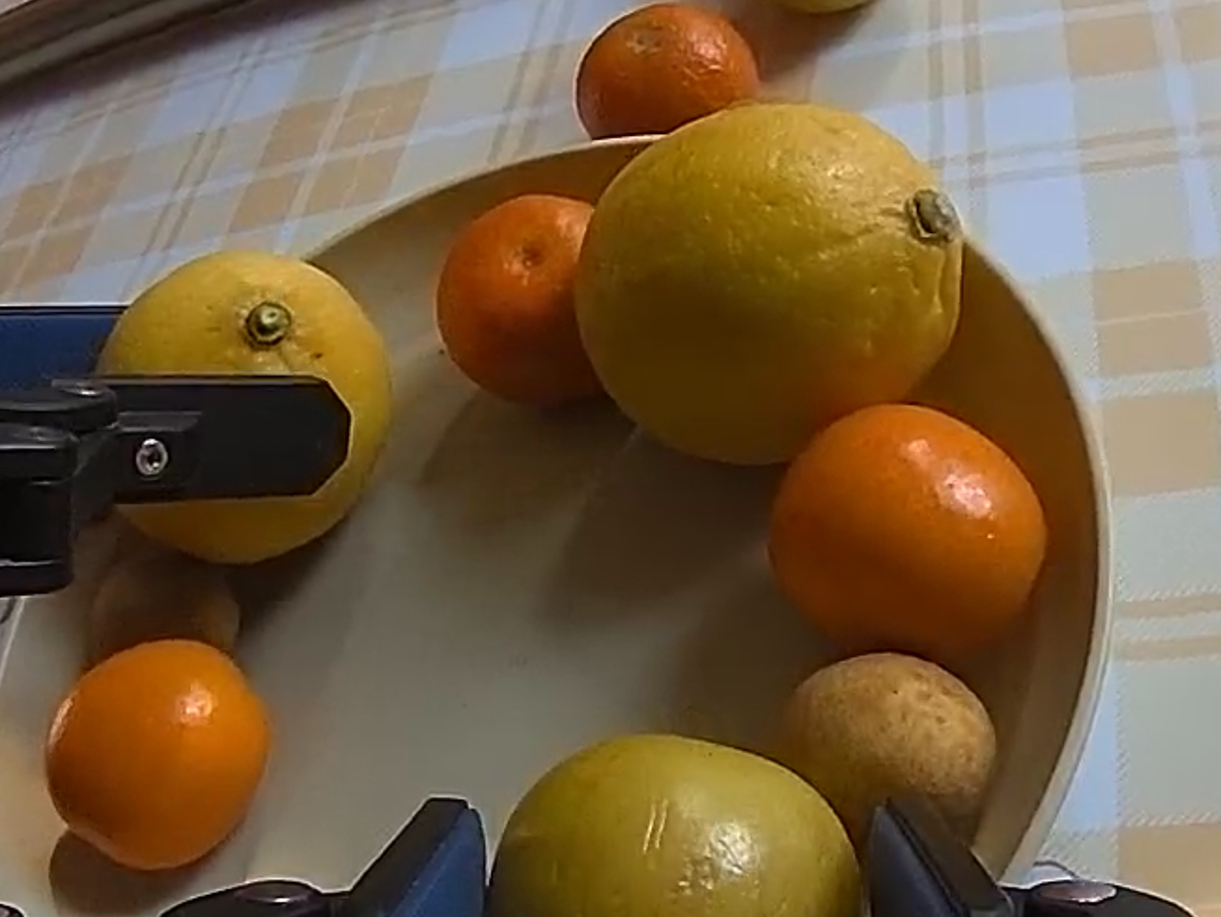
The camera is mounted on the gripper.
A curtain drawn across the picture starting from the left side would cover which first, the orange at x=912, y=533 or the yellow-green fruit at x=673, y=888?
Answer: the yellow-green fruit
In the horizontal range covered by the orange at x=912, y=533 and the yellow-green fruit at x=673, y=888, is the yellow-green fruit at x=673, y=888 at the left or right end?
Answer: left
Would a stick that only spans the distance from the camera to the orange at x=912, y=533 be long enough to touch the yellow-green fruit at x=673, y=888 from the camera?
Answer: yes
